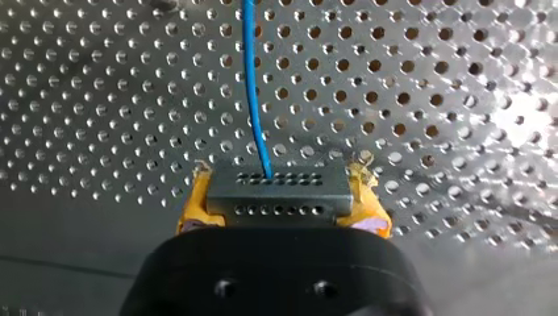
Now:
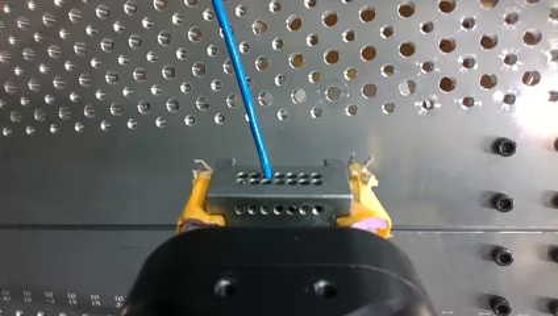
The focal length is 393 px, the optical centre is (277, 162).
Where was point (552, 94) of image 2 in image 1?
hidden
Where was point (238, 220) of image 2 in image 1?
moved
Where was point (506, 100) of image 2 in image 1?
hidden
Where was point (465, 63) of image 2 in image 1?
hidden
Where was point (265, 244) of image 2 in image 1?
on the gripper
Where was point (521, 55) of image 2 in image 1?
hidden
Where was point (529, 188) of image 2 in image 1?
hidden
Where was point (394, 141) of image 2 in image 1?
hidden
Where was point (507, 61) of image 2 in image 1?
hidden
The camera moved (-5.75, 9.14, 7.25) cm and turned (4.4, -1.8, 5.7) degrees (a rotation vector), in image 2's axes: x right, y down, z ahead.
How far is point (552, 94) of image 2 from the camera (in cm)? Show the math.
Same point in image 1: hidden, so can't triangulate
Depth ≈ 20.2 cm
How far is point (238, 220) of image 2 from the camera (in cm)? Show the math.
Same point in image 1: it moved, so can't triangulate
Depth ≈ 12.2 cm
